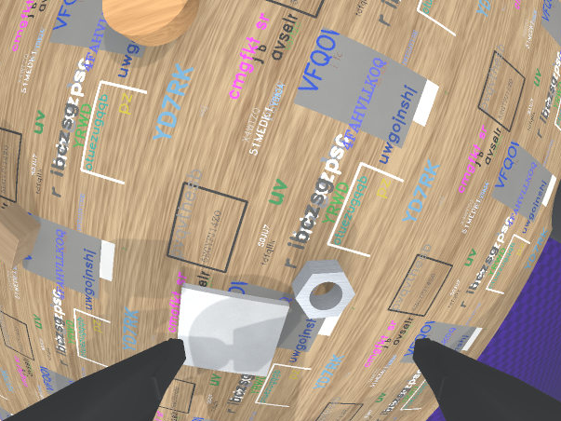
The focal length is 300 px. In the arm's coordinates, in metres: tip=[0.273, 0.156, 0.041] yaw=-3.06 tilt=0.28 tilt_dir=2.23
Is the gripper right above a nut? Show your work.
Nut: at (328, 299)
Where the gripper would land: (277, 252)
Error right in the picture ≈ 0.031 m
Error up in the picture ≈ -0.033 m
Picture right, in the arm's axes = (cos(yaw), sin(yaw)) = (cos(-3.06), sin(-3.06)) = (-0.997, -0.082)
Picture up, in the arm's axes = (-sin(yaw), cos(yaw)) = (0.082, -0.997)
Move = error right × picture right + error up × picture up = 0.031 × (-0.997, -0.082) + (-0.033) × (0.082, -0.997) = (-0.034, 0.030) m
Goal = tip + move = (0.273, 0.156) + (-0.034, 0.030) = (0.239, 0.186) m
Length of the move = √((-0.034)² + 0.030²) = 0.045 m
Lined up (within 0.02 m)? 0.045 ≥ 0.02, so no
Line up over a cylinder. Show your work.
Cylinder: at (150, 19)
Where the gripper would land: (277, 252)
Error right in the picture ≈ -0.059 m
Error up in the picture ≈ 0.130 m
Picture right, in the arm's axes = (cos(yaw), sin(yaw)) = (cos(-3.06), sin(-3.06)) = (-0.997, -0.082)
Picture up, in the arm's axes = (-sin(yaw), cos(yaw)) = (0.082, -0.997)
Move = error right × picture right + error up × picture up = -0.059 × (-0.997, -0.082) + 0.130 × (0.082, -0.997) = (0.069, -0.125) m
Goal = tip + move = (0.273, 0.156) + (0.069, -0.125) = (0.342, 0.031) m
Length of the move = √(0.069² + (-0.125)²) = 0.143 m
Lined up before moving (within 0.02 m)? 0.143 ≥ 0.02, so no
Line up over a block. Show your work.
Block: at (16, 235)
Where the gripper would land: (277, 252)
Error right in the picture ≈ -0.161 m
Error up in the picture ≈ 0.030 m
Picture right, in the arm's axes = (cos(yaw), sin(yaw)) = (cos(-3.06), sin(-3.06)) = (-0.997, -0.082)
Picture up, in the arm's axes = (-sin(yaw), cos(yaw)) = (0.082, -0.997)
Move = error right × picture right + error up × picture up = -0.161 × (-0.997, -0.082) + 0.030 × (0.082, -0.997) = (0.163, -0.017) m
Goal = tip + move = (0.273, 0.156) + (0.163, -0.017) = (0.436, 0.139) m
Length of the move = √(0.163² + (-0.017)²) = 0.164 m
Lined up before moving (within 0.02 m)? 0.164 ≥ 0.02, so no
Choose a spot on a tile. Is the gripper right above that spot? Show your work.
Tile: at (230, 330)
Where the gripper would land: (277, 252)
Error right in the picture ≈ -0.034 m
Error up in the picture ≈ -0.052 m
Picture right, in the arm's axes = (cos(yaw), sin(yaw)) = (cos(-3.06), sin(-3.06)) = (-0.997, -0.082)
Picture up, in the arm's axes = (-sin(yaw), cos(yaw)) = (0.082, -0.997)
Move = error right × picture right + error up × picture up = -0.034 × (-0.997, -0.082) + (-0.052) × (0.082, -0.997) = (0.030, 0.055) m
Goal = tip + move = (0.273, 0.156) + (0.030, 0.055) = (0.303, 0.211) m
Length of the move = √(0.030² + 0.055²) = 0.063 m
Lined up (within 0.02 m)? 0.063 ≥ 0.02, so no
